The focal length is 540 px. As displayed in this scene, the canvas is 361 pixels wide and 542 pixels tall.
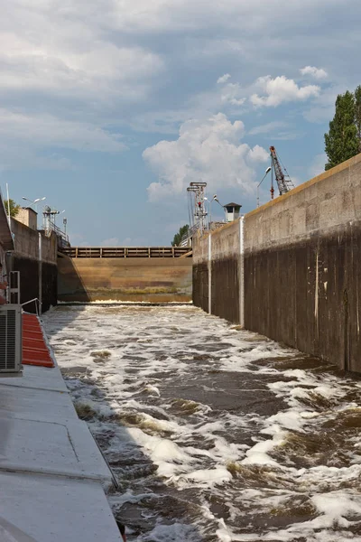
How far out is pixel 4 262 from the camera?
360 inches

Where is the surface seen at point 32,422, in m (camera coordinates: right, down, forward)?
(-1.31, 1.35, 4.83)

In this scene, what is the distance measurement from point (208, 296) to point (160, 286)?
22.1 feet

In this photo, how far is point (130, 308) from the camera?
3069 cm

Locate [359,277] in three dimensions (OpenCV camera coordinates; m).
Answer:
(3.22, 0.12, 9.77)

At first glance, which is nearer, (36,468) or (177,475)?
(36,468)

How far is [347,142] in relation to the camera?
54.4 metres

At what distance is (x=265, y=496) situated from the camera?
16.3 feet

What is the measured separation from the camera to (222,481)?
17.6ft

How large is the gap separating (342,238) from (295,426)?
4.77m

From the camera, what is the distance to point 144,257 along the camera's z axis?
3488 cm

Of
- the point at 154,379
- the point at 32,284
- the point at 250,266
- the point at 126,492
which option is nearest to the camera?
the point at 126,492

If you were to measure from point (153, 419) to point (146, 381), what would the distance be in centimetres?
279

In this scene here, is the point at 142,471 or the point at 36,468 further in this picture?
the point at 142,471

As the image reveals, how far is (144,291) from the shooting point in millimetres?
33812

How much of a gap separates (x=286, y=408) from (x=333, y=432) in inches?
51.8

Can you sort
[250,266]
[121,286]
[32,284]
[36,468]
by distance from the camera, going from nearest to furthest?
[36,468] < [250,266] < [32,284] < [121,286]

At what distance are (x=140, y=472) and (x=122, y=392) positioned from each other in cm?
386

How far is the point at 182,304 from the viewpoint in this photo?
3378 centimetres

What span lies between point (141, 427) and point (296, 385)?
3.63 m

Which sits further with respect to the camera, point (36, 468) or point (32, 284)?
point (32, 284)

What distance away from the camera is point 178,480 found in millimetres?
5348

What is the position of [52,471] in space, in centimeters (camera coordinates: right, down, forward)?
(-87, 137, 369)
